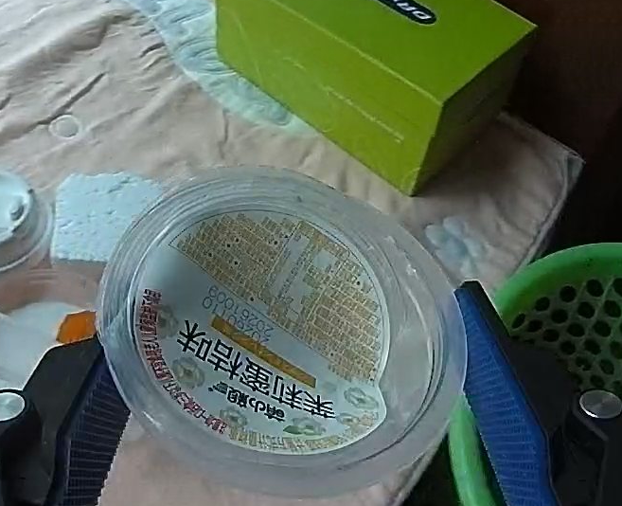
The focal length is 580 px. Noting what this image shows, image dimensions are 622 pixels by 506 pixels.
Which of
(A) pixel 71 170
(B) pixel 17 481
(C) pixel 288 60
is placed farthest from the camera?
(C) pixel 288 60

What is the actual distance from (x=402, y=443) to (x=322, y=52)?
308 millimetres

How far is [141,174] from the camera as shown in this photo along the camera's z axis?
36.5 cm

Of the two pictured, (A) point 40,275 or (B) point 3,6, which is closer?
(A) point 40,275

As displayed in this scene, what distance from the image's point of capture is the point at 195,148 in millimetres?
388

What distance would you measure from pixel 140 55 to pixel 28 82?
0.096m

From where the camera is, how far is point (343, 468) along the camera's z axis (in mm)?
104

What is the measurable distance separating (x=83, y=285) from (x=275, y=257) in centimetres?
22.0

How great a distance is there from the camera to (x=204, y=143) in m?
0.393

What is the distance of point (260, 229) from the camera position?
0.398 ft

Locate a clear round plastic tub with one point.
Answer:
(280, 331)

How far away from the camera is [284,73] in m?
0.406

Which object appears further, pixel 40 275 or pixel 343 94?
pixel 343 94

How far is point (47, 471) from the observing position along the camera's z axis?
2.82 inches

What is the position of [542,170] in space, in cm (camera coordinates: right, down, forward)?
(18.1, -5.9, 42.7)

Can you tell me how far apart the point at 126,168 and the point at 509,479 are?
1.086ft

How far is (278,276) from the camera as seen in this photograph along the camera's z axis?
0.393 feet

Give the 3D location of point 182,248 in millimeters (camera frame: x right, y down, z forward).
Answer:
(-25, 0, 112)
